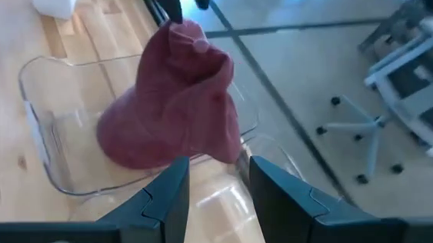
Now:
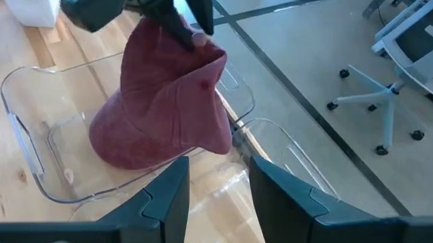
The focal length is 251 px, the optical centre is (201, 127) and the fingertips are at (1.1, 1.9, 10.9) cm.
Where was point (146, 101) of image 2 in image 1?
[159, 103]
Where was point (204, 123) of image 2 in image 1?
[214, 132]
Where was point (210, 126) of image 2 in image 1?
[220, 135]
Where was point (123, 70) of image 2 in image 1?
[140, 71]
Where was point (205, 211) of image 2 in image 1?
[198, 216]
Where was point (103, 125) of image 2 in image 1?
[112, 123]
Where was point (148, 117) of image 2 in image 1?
[160, 120]
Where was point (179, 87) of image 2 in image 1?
[193, 93]
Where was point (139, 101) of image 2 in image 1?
[152, 103]
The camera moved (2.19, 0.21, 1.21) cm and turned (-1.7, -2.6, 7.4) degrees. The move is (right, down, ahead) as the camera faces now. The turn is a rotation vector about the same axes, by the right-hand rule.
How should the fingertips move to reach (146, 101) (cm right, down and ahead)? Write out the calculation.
Match in image 1: (159, 103)
Lens distortion: small
Without the rotation = (159, 103) rotated by (1.7, 2.6, -7.4) degrees = (167, 101)
Parallax in x = 167 - 146 = 21 px
Pixels from centre = 167 - 201 = -34 px
Depth = (focal length * move right - pixels from centre * move ahead) / parallax = (251 * 2.19 - (-34) * 1.21) / 21 = (549.69 - (-41.14)) / 21 = 590.83 / 21 = 28.1 cm
Right of the camera = (x - centre x) * depth / focal length = (146 - 201) * 28.1 / 251 = -6.2 cm
Down from the camera = (y - centre y) * depth / focal length = (101 - 127) * 28.1 / 251 = -2.9 cm
Offset = (right, down, depth) - fingertips = (-6.2, -2.9, 28.1) - (1.1, 1.9, 10.9) = (-7.3, -4.8, 17.2) cm
Would closing now pinch that exact spot? no
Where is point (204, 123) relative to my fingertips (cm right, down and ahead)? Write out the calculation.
Match in image 1: (214, 132)
Lens distortion: small
Without the rotation = (214, 132) rotated by (1.7, 2.6, -7.4) degrees = (225, 122)
Parallax in x = 225 - 204 = 21 px
Pixels from centre = 225 - 201 = 24 px
Depth = (focal length * move right - pixels from centre * move ahead) / parallax = (251 * 2.19 - 24 * 1.21) / 21 = (549.69 - 29.04) / 21 = 520.65 / 21 = 24.8 cm
Right of the camera = (x - centre x) * depth / focal length = (204 - 201) * 24.8 / 251 = 0.3 cm
Down from the camera = (y - centre y) * depth / focal length = (123 - 127) * 24.8 / 251 = -0.4 cm
Offset = (right, down, depth) - fingertips = (0.3, -0.4, 24.8) - (1.1, 1.9, 10.9) = (-0.8, -2.3, 13.9) cm
Would closing now pinch that exact spot? no
